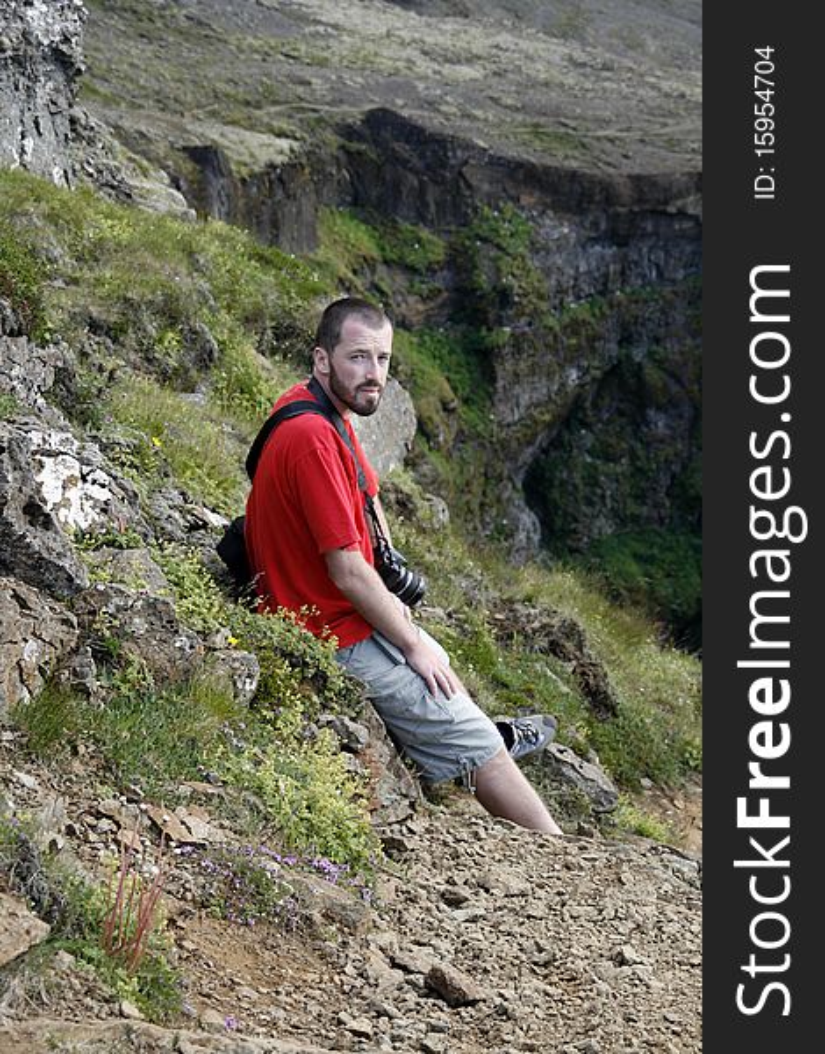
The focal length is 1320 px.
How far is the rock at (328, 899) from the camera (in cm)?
426.6
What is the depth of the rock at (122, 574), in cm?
545.3
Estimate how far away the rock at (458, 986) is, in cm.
400.4
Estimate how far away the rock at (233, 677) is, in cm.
521.9
